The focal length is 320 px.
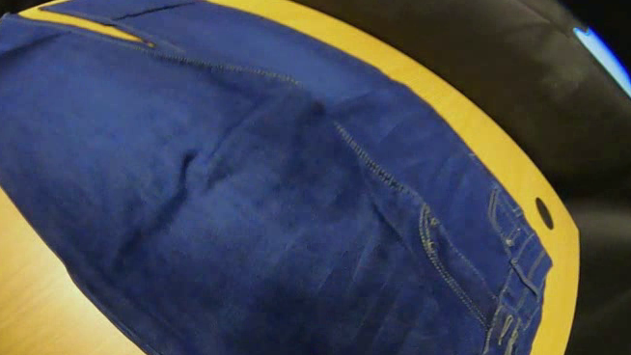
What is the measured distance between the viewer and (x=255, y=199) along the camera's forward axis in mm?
186

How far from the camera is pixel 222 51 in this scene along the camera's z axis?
0.298 meters

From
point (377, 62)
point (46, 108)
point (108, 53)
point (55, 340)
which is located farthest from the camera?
point (377, 62)

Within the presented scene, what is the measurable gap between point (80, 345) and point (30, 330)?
0.035 m

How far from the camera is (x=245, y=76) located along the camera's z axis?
254 mm

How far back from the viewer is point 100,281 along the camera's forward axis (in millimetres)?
126

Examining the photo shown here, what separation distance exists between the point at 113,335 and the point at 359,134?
238 mm

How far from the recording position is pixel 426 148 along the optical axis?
290 mm

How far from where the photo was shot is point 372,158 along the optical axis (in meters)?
0.242

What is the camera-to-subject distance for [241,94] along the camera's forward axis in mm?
242

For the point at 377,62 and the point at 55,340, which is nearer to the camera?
the point at 55,340

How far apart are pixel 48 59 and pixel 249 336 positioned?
373mm

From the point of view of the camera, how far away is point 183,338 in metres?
0.125

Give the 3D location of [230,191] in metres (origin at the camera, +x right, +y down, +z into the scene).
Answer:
(-0.051, 0.009, 0.184)

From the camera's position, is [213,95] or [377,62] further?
[377,62]

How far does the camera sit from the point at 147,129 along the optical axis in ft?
0.638

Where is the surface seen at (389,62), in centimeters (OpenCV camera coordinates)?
(12.9, -21.1, 46.1)

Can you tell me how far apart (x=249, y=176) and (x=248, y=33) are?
10.25 inches

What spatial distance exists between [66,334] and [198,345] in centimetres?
7.6

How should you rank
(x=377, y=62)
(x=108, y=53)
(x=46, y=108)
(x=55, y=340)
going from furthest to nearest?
(x=377, y=62) → (x=108, y=53) → (x=46, y=108) → (x=55, y=340)

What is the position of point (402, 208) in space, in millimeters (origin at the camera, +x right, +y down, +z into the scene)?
(64, 22, 220)

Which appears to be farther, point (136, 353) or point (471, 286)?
point (471, 286)

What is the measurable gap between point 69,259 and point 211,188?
0.098m
